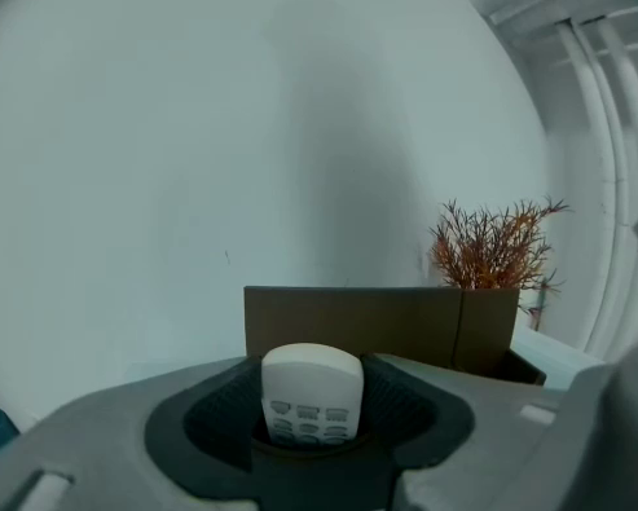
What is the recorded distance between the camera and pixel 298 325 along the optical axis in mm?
121

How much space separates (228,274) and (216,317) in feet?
0.229

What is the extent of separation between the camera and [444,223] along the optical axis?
1.178 ft

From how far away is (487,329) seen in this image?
0.439 feet

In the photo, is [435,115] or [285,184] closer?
[285,184]

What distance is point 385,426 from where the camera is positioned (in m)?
0.063

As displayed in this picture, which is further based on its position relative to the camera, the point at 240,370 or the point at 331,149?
the point at 331,149

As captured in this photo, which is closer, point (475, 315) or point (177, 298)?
point (475, 315)

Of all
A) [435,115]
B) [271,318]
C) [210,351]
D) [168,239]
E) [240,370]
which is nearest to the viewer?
[240,370]

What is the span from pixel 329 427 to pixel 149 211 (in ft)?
1.052

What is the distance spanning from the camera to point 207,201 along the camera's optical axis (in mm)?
246

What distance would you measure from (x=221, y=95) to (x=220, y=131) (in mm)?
63

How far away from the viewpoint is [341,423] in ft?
0.252

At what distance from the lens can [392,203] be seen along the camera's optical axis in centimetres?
32.6

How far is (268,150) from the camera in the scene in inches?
10.26

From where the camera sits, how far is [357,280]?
323 millimetres

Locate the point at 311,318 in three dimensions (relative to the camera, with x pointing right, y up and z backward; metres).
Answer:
(-0.005, -0.041, -0.122)

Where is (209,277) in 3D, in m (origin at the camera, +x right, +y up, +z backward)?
(-0.158, -0.031, -0.257)

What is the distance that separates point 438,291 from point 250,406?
13.8cm

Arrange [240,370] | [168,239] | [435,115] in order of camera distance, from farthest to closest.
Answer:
[435,115] > [168,239] > [240,370]

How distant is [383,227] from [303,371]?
294mm

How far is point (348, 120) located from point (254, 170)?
0.174 m

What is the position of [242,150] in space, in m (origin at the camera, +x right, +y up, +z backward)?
(-0.107, 0.151, -0.251)
